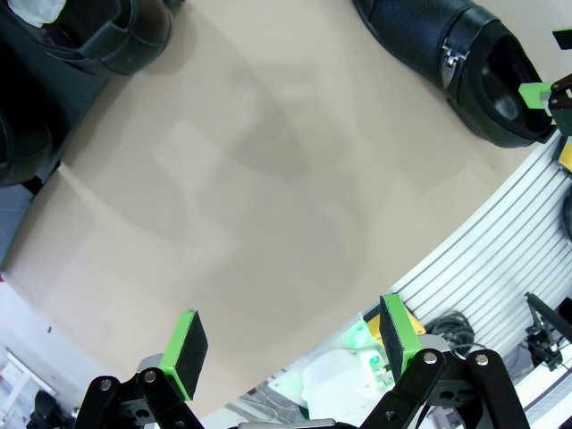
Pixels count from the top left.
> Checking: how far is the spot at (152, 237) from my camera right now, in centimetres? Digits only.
34
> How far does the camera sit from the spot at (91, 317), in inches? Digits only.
15
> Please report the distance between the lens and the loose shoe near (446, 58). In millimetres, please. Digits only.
229
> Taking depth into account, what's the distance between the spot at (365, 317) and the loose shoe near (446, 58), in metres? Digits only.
0.45
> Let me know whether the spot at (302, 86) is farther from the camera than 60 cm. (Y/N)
N
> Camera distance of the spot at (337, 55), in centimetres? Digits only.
29
